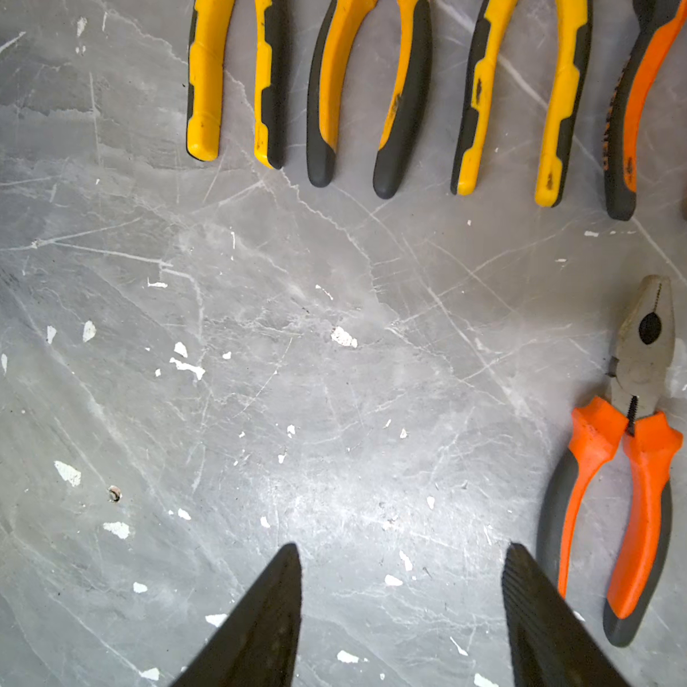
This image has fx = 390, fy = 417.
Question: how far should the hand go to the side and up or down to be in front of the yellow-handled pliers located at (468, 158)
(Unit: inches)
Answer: 1.3 inches to the right and 3.2 inches up

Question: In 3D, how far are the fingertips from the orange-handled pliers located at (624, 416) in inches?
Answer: around 5.1 inches

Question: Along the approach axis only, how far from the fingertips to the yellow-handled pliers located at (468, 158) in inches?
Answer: around 5.2 inches

